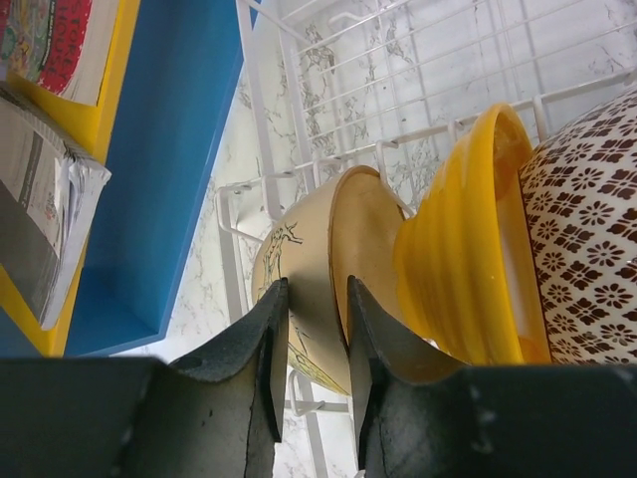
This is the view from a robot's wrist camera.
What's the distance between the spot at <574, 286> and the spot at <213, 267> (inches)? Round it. 17 inches
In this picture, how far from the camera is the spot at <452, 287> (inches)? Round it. 5 inches
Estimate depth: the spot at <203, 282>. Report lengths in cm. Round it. 49 centimeters
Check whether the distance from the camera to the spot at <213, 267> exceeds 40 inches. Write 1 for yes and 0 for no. 0
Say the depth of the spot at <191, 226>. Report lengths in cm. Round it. 49 centimeters
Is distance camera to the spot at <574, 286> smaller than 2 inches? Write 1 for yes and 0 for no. 0
